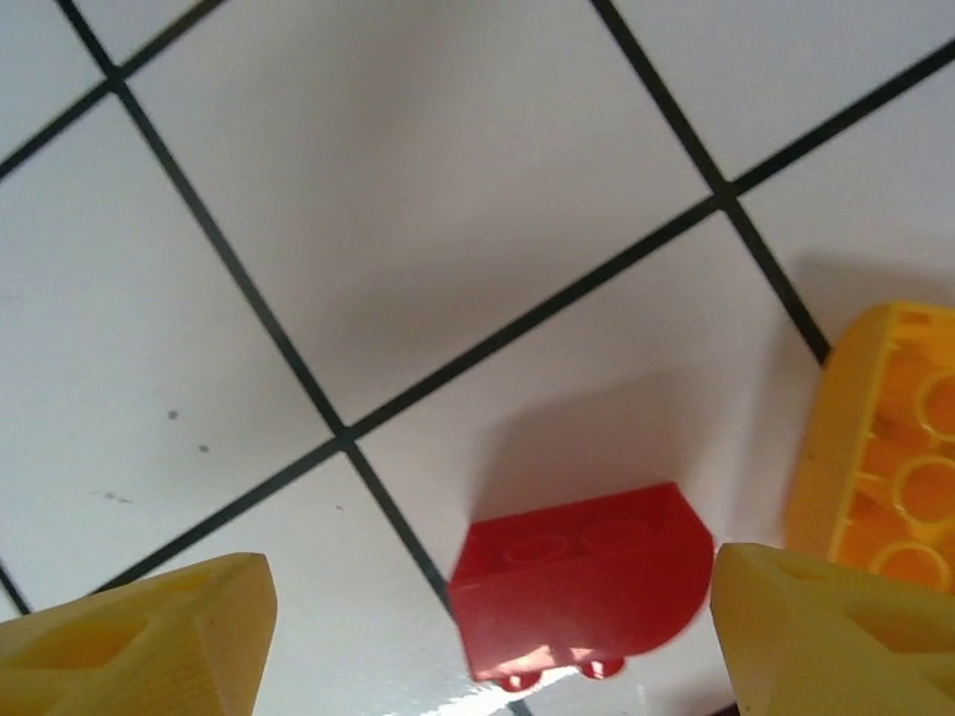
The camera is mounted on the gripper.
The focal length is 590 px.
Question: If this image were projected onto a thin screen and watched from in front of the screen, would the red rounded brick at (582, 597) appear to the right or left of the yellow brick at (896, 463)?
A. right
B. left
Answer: B.

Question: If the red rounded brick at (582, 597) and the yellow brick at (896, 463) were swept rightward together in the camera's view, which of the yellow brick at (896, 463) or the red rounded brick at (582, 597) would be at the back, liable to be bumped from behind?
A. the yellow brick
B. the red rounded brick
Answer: B.

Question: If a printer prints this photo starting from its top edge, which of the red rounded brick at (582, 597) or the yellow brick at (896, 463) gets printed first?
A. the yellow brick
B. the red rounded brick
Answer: A.

